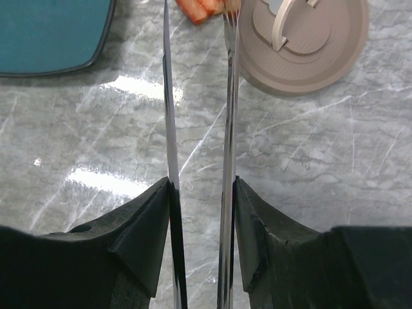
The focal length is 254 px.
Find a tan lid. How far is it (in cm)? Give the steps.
Location: (309, 45)
Opposite edges: (239, 48), (363, 48)
Size in pixels = 363 − 239 = 124 px
True size ≈ 10.5 cm
Distance = focal length × true size / size in pixels = 254 × 10.5 / 124 = 21.5 cm
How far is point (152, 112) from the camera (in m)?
0.223
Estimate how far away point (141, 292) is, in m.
0.089
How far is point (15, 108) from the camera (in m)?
0.222
